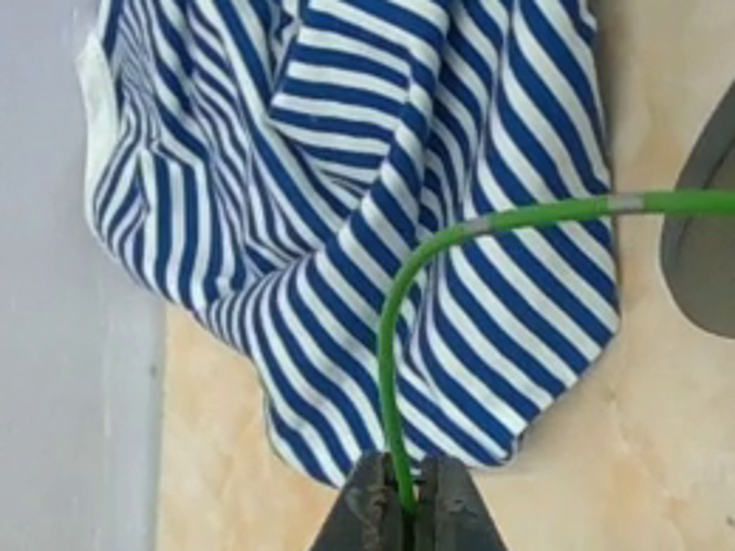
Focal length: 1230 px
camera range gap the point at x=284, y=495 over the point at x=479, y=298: 11 cm
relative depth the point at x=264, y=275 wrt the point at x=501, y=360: 8 cm
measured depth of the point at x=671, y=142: 31 cm
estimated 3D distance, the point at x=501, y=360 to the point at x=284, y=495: 13 cm
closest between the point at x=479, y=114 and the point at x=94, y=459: the point at x=479, y=114
